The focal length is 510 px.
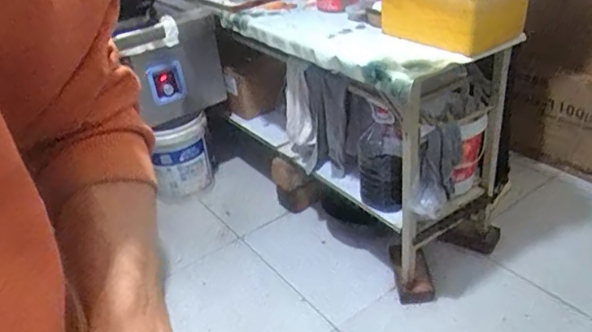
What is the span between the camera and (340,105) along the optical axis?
1656mm

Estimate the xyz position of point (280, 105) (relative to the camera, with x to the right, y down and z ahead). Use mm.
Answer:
(-62, -251, 2125)

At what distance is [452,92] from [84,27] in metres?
1.563

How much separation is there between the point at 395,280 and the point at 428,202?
0.429 m

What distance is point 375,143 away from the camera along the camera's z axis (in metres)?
1.588

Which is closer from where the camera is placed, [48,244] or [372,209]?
[48,244]

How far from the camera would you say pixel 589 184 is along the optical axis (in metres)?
2.263

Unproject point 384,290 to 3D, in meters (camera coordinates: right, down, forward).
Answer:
(0.307, 0.433, 1.753)

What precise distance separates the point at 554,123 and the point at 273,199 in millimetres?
1350

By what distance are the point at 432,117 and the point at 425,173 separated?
340 millimetres

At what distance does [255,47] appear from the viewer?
196.1cm

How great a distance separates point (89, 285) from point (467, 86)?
4.935 ft

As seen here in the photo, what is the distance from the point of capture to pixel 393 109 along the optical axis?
1.441 meters

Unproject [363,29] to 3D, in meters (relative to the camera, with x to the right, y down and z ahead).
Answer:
(0.214, -0.434, 1.610)

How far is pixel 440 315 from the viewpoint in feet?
5.356

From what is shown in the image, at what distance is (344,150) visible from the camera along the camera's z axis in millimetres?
1729

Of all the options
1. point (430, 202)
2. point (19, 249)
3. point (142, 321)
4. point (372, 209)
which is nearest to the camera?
point (19, 249)

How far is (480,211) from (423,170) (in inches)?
18.47

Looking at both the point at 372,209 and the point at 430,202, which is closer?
the point at 430,202

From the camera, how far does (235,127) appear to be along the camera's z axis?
7.538 feet

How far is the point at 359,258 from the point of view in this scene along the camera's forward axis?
1.883 meters

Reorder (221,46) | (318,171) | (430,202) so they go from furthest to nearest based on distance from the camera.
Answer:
(221,46)
(318,171)
(430,202)
